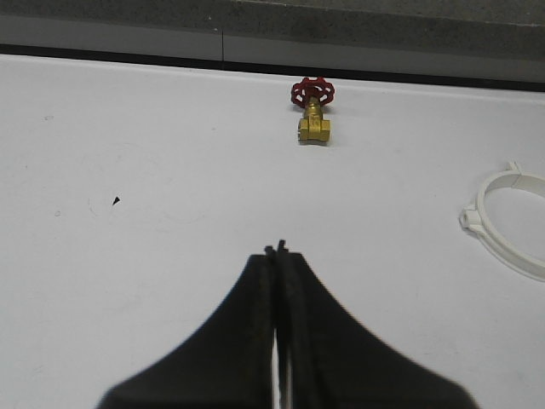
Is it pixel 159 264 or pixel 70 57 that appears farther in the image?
pixel 70 57

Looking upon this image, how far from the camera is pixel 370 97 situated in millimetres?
540

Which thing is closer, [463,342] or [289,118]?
[463,342]

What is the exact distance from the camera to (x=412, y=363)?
2.68 inches

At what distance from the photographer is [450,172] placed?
18.19 inches

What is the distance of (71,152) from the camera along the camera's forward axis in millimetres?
441

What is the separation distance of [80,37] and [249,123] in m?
0.249

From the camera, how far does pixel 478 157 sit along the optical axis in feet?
1.580

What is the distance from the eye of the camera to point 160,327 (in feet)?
1.074

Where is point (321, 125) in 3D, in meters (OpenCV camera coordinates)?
(0.054, -0.067, 0.465)

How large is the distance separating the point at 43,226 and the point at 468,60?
523mm

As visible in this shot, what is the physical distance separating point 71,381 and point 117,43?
1.334 feet

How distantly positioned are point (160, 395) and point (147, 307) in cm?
30.1

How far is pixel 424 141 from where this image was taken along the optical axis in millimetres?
491

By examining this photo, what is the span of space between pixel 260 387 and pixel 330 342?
0.058 feet

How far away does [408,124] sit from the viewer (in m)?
0.510

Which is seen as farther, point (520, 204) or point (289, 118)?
point (289, 118)

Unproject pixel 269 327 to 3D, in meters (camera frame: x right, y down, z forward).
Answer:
(-0.001, 0.029, 0.085)

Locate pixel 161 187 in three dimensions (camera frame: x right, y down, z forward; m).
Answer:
(-0.112, 0.002, 0.419)

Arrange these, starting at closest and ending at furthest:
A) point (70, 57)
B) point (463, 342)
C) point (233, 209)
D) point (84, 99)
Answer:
point (463, 342), point (233, 209), point (84, 99), point (70, 57)

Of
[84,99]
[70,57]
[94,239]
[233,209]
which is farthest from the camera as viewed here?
[70,57]

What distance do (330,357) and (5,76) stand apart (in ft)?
1.913

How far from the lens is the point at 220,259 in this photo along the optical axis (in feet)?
1.216
